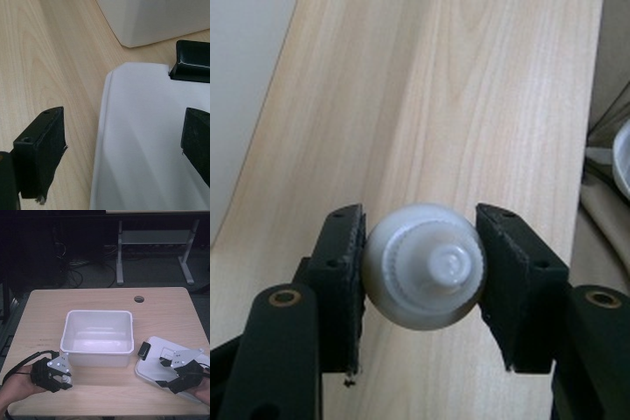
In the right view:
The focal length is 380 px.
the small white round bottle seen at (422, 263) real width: 2.8 cm.
